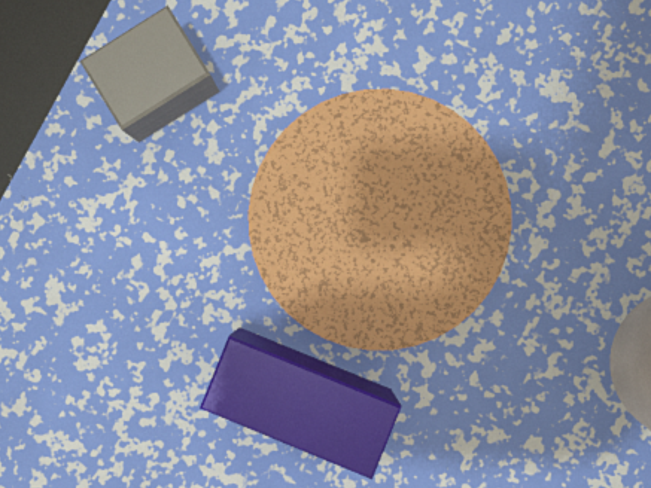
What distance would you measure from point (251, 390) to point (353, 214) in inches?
2.95

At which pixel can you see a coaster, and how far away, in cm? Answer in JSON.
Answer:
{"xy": [380, 219], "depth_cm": 22.9}

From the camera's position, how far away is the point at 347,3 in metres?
0.236

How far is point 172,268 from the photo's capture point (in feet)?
0.758

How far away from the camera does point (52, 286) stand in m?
0.230

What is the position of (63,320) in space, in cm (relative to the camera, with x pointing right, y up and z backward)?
(-10.1, -3.0, -22.9)

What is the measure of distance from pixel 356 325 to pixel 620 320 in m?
0.098

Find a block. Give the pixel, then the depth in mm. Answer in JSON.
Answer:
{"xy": [303, 402], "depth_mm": 200}

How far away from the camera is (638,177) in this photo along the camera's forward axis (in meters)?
0.236

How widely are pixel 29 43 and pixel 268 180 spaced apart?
0.109 meters

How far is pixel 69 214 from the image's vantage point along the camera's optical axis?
23.1cm

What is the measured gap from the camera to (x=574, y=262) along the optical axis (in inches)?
9.21

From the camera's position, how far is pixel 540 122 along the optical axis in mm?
236

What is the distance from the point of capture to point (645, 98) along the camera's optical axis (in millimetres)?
237

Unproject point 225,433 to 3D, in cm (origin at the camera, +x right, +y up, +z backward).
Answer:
(-3.8, -7.2, -22.9)
